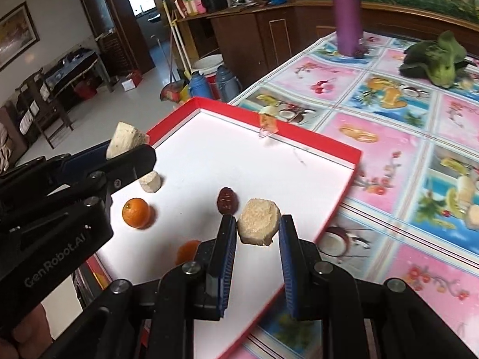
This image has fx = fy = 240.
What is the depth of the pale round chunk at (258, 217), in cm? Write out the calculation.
Real size ≈ 2.2 cm
Endpoints: (254, 244), (262, 199)
Size in pixels = √((262 − 254)² + (244 − 199)²) = 46 px
Distance from the camera = focal length × real size ÷ size in pixels = 240 × 2.2 ÷ 46 = 11.5 cm
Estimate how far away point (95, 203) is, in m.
0.07
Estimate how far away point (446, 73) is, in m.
0.29
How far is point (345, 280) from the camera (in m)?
0.07
